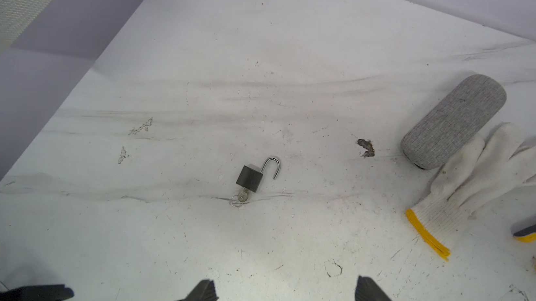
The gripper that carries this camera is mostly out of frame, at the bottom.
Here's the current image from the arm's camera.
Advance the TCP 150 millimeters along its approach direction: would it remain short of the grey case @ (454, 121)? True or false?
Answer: true
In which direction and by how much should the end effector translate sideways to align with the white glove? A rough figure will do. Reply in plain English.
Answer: Looks like 260 millimeters to the right.
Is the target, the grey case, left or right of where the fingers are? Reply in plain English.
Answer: I'd say right.
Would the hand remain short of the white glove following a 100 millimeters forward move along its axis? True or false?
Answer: true
